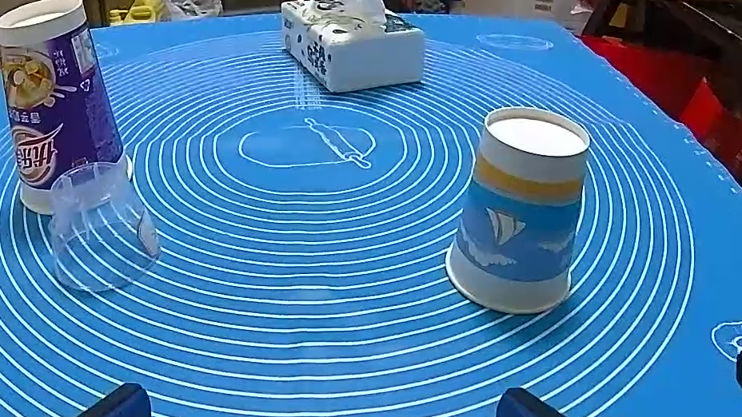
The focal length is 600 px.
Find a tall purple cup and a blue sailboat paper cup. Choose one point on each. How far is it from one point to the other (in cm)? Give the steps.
Tall purple cup: at (57, 104), depth ~ 31.5 cm
Blue sailboat paper cup: at (518, 208), depth ~ 25.7 cm
Difference across the image ~ 25.0 cm
Depth difference = 31.5 - 25.7 = 5.8 cm
Distance = sqrt(difference across the image**2 + depth difference**2) = sqrt(25.0**2 + 5.8**2) = 25.7 cm
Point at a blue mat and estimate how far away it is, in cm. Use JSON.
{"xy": [326, 368], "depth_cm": 25.9}
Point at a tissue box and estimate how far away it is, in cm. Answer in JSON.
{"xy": [352, 41], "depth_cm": 46.3}
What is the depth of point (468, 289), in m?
0.290
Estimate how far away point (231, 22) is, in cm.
65.8
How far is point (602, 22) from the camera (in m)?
1.226
